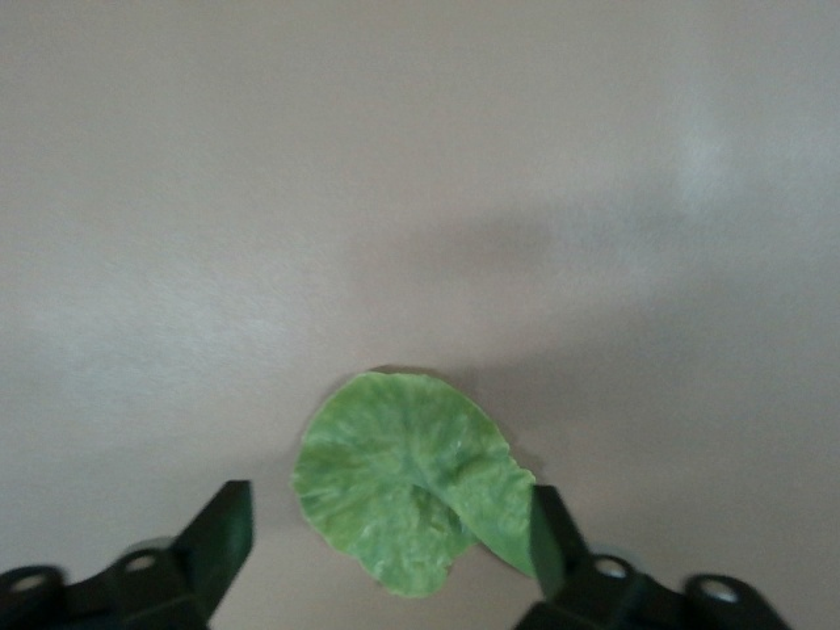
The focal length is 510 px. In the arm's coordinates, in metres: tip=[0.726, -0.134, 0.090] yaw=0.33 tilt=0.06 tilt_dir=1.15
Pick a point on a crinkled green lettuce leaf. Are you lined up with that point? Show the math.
Crinkled green lettuce leaf: at (407, 475)
Spot straight below the gripper: (396, 441)
Error right in the picture ≈ 0.006 m
Error up in the picture ≈ -0.018 m
Picture right, in the arm's axes = (cos(yaw), sin(yaw)) = (cos(0.33), sin(0.33)) = (0.946, 0.324)
Picture up, in the arm's axes = (-sin(yaw), cos(yaw)) = (-0.324, 0.946)
Move = error right * picture right + error up * picture up = 0.006 * (0.946, 0.324) + (-0.018) * (-0.324, 0.946) = (0.012, -0.015) m
New position = tip + move = (0.726, -0.134) + (0.012, -0.015) = (0.738, -0.149) m
Distance to move = sqrt(0.012^2 + (-0.015)^2) = 0.019 m
Lined up (within 0.02 m)? 0.019 < 0.02, so yes
